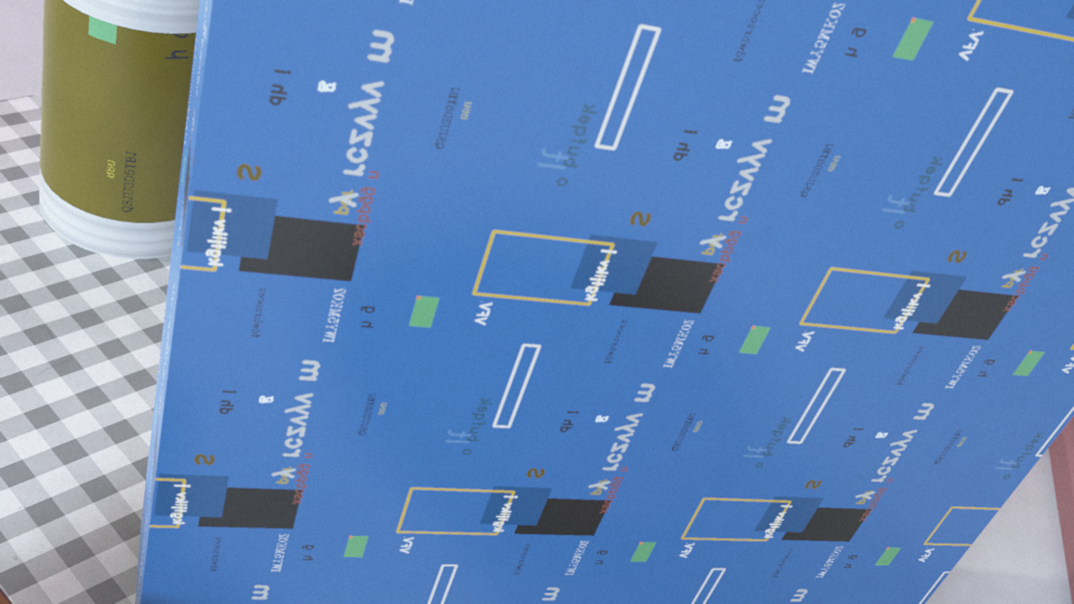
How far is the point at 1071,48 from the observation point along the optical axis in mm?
198

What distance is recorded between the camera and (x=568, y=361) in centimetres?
22.4

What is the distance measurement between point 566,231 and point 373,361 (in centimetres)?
4.3

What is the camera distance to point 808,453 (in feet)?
0.846

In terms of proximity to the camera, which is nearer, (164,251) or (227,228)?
(227,228)

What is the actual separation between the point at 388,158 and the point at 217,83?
2.9 cm

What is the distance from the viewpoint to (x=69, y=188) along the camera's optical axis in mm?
374

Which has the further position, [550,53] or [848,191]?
[848,191]

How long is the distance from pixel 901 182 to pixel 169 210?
0.827 feet

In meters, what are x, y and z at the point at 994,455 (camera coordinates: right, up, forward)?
(0.106, -0.036, 0.272)

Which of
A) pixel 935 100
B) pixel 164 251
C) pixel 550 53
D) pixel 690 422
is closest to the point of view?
pixel 550 53

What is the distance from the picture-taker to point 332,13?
168mm

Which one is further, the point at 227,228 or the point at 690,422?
the point at 690,422

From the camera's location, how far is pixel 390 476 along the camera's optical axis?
236mm

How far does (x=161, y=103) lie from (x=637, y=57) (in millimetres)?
216

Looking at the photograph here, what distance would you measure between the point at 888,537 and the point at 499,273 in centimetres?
13.7

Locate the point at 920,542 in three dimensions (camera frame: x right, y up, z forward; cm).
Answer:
(9.5, -5.9, 29.0)

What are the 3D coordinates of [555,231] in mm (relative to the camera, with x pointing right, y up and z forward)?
(3, 12, 203)

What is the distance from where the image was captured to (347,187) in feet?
0.617

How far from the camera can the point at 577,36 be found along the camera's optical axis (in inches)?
7.01

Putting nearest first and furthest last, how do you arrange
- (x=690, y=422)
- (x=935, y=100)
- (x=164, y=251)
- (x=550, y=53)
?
1. (x=550, y=53)
2. (x=935, y=100)
3. (x=690, y=422)
4. (x=164, y=251)

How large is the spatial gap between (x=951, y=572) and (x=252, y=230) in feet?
0.931

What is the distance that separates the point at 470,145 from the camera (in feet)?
0.615
